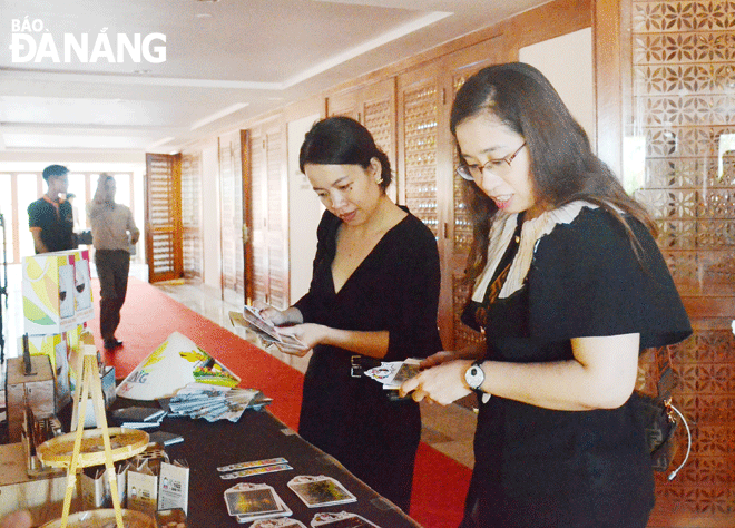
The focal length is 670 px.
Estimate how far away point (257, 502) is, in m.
1.376
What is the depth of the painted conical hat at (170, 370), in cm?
216.0
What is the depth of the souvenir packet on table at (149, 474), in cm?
129.2
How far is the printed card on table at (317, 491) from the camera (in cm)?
143.9
